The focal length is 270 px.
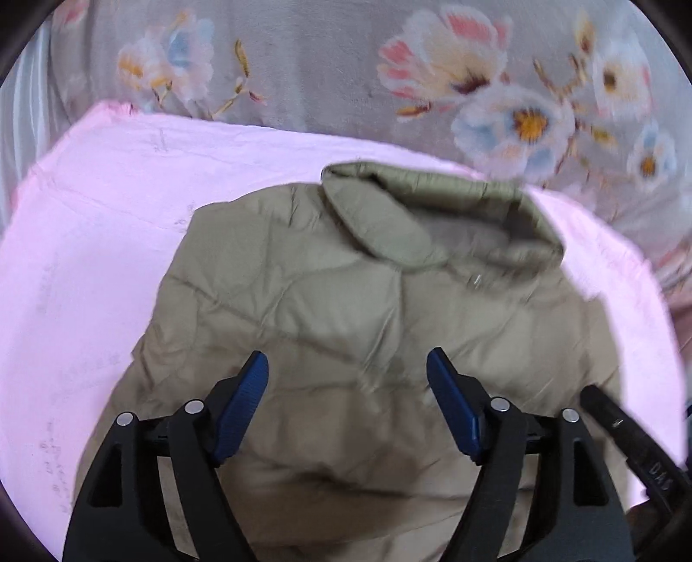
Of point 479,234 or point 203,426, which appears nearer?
point 203,426

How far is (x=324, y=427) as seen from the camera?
0.138m

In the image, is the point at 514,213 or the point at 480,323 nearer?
the point at 480,323

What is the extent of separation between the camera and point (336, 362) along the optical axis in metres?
0.165

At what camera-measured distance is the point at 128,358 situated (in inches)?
6.13

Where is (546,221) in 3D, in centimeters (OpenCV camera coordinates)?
(22.1, -6.5, 22.7)

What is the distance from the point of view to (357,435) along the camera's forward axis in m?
0.137

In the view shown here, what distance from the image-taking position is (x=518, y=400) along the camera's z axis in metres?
0.163

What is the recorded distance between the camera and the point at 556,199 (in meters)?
0.381

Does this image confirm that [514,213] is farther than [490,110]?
No

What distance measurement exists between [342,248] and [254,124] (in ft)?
1.115

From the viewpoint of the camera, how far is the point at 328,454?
0.421ft

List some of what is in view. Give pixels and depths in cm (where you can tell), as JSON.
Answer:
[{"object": "tan padded jacket", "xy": [346, 311], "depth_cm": 18.9}, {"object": "pink sheet", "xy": [108, 241]}, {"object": "grey bedspread", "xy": [328, 65], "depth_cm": 29.4}]

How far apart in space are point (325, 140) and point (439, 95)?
19.1cm

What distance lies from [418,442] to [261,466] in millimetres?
94

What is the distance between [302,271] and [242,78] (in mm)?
368

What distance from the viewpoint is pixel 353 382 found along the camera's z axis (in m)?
0.158

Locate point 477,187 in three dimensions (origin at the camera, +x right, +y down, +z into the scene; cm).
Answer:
(13.2, -9.3, 23.3)
